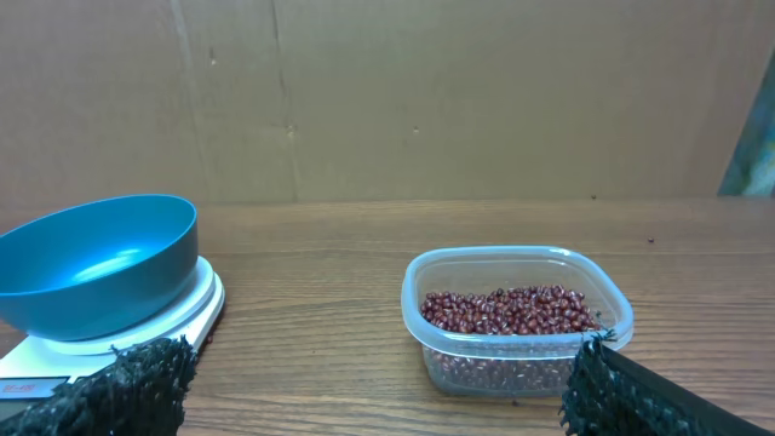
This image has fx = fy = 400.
Quick one: lateral offset from the jaws to the blue bowl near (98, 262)? Round it.

Looks like 0.29m to the left.

Quick one: lateral offset from the jaws to the white scale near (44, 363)? Round it.

Looks like 0.27m to the left.

Determine if the end effector, advanced 0.4m along its pointing direction, would still be short of the blue bowl. Return a boolean.

False

Measure how far the white scale sits above or below the gripper's centerline in the wrist view. Round it.

0.17m down in the tool frame.

Would moving the gripper 0.3m in its pointing direction leave it still before the white scale? Return a boolean.

False

